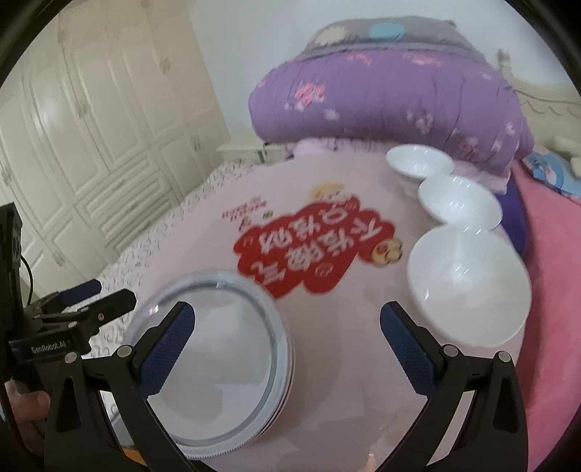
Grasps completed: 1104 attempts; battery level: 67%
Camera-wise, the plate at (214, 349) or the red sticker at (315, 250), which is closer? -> plate
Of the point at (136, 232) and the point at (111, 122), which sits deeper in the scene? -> point at (136, 232)
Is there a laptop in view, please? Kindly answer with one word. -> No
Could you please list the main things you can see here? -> Plate, white cups or bowls, bedding, cabinet, gripper
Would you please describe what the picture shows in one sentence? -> A black gripper reaches over a pink surface with a red printed design, a round white plate and three white cups or bowls, with purple floral bedding and a white cabinet behind.
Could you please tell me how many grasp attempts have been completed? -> 1104 grasp attempts have been completed.
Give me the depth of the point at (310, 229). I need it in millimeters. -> 302
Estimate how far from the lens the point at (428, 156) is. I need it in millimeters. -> 287
